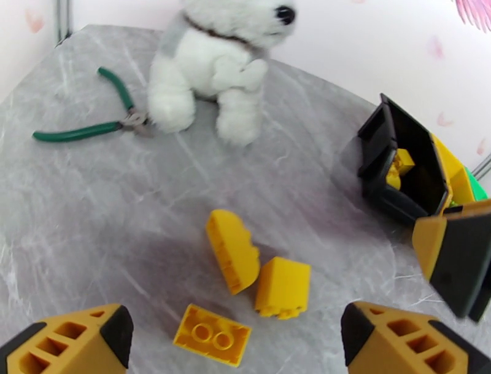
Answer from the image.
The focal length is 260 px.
Estimate the straight-line distance from the gripper tips to the fluffy white plush dog at column 210, row 56. (in inches) A rough figure will do. around 8 in
How far away from the fingertips is the yellow lego at column 207, row 334? (in inches) A rough figure will do. around 3 in
